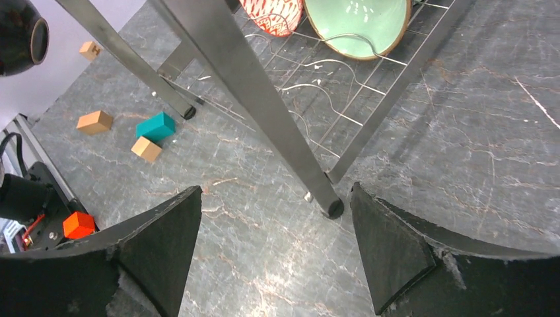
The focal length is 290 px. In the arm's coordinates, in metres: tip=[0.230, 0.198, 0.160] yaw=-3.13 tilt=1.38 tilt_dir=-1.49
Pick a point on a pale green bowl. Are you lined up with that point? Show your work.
Pale green bowl: at (374, 19)
Where the gripper would land if lowered straight down: (331, 244)
Error right in the picture ~ 0.075 m
Error up in the picture ~ 0.203 m
Picture right, in the arm's axes = (cos(yaw), sin(yaw)) = (cos(-3.13), sin(-3.13)) = (-1.000, -0.012)
Picture up, in the arm's axes = (-sin(yaw), cos(yaw)) = (0.012, -1.000)
Move = error right * picture right + error up * picture up = 0.075 * (-1.000, -0.012) + 0.203 * (0.012, -1.000) = (-0.073, -0.204) m
New position = tip + move = (0.230, 0.198) + (-0.073, -0.204) = (0.157, -0.006) m
Length of the move = sqrt((-0.073)**2 + (-0.204)**2) = 0.217 m
Lined up (within 0.02 m)? 0.217 >= 0.02, so no
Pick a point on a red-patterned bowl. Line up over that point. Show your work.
Red-patterned bowl: at (275, 14)
Where the gripper would land if lowered straight down: (331, 244)
Error right in the picture ~ -0.039 m
Error up in the picture ~ 0.288 m
Picture right, in the arm's axes = (cos(yaw), sin(yaw)) = (cos(-3.13), sin(-3.13)) = (-1.000, -0.012)
Picture up, in the arm's axes = (-sin(yaw), cos(yaw)) = (0.012, -1.000)
Move = error right * picture right + error up * picture up = -0.039 * (-1.000, -0.012) + 0.288 * (0.012, -1.000) = (0.042, -0.288) m
New position = tip + move = (0.230, 0.198) + (0.042, -0.288) = (0.272, -0.090) m
Length of the move = sqrt(0.042**2 + (-0.288)**2) = 0.291 m
Lined up already (within 0.02 m)? 0.291 >= 0.02, so no
